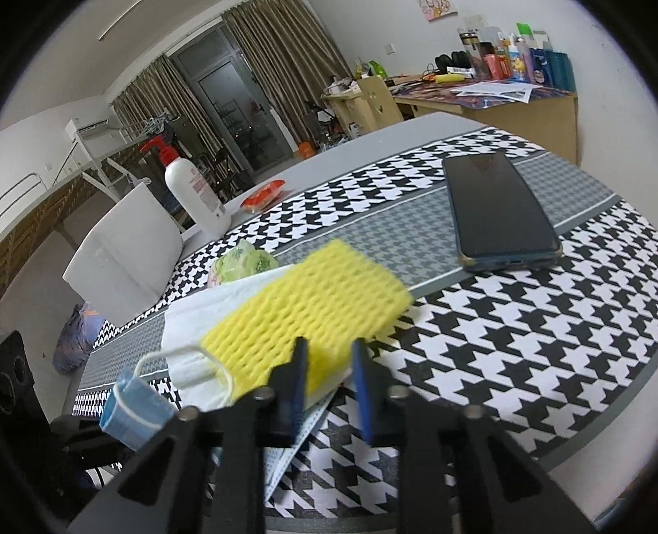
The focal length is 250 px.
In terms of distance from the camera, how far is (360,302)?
13.8cm

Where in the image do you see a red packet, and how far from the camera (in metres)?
(263, 195), 0.348 metres

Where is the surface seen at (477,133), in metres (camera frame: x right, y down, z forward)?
(0.220, -0.218, 0.280)

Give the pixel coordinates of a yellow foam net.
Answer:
[304,300]

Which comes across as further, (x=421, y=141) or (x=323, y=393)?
(x=421, y=141)

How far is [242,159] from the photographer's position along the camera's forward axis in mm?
3468

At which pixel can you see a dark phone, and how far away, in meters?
[497, 210], 0.151 meters

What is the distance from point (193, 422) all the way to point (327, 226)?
0.220m

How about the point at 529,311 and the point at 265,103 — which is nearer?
the point at 529,311

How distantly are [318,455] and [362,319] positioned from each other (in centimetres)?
7.8

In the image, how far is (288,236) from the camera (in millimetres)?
274

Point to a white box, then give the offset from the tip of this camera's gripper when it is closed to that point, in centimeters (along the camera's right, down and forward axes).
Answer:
[123, 267], offset (-29.8, -5.5, 14.6)

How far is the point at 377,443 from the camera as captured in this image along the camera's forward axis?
0.064 meters

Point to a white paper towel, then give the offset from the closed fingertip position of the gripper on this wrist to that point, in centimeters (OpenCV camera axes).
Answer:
(205, 303), offset (-9.3, -1.9, 4.1)

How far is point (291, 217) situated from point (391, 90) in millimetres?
845

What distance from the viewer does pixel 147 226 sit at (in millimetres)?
344

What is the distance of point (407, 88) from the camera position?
76.9cm

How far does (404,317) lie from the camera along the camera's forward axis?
147mm

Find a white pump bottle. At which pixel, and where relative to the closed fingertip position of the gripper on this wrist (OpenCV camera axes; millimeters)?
(197, 197), offset (-195, -159, 193)

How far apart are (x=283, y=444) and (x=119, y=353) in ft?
1.324

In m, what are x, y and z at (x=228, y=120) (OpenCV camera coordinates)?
(-1.526, -2.416, 3.037)

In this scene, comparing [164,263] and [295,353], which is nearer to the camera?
[295,353]

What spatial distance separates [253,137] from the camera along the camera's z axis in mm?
3290
